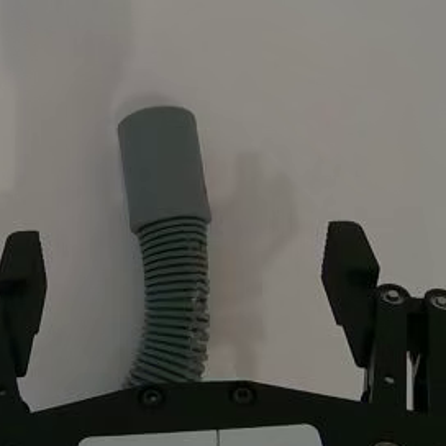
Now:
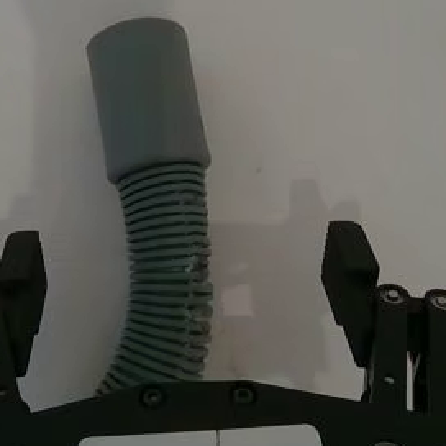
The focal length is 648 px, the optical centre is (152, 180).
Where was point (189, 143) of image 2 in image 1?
[196, 203]
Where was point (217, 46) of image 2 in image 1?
[218, 132]
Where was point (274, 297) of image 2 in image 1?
[256, 332]
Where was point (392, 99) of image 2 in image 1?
[353, 180]
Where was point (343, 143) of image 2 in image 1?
[314, 213]
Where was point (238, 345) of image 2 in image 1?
[226, 369]
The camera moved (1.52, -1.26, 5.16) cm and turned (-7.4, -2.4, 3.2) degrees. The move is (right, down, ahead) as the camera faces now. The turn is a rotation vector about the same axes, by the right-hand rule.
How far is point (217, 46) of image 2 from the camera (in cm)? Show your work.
Match in image 1: (218, 132)
Lens distortion: small
Without the rotation = (218, 132) rotated by (7.4, 2.4, -3.2) degrees = (242, 42)
Parallax in x = 242 - 217 = 25 px
Pixels from centre = 242 - 152 = 90 px
Depth = (focal length * move right - pixels from centre * move ahead) / parallax = (648 * 1.52 - 90 * 5.16) / 25 = (984.96 - 464.4) / 25 = 520.56 / 25 = 20.8 cm
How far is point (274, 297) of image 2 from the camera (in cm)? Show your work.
Match in image 1: (256, 332)
Lens distortion: small
Without the rotation = (256, 332) rotated by (7.4, 2.4, -3.2) degrees = (288, 240)
Parallax in y = 240 - 297 = -57 px
Pixels from centre = 240 - 180 = 60 px
Depth = (focal length * move down - pixels from centre * move ahead) / parallax = (648 * (-1.26) - 60 * 5.16) / (-57) = (-816.48 - 309.6) / (-57) = -1126.08 / (-57) = 19.8 cm
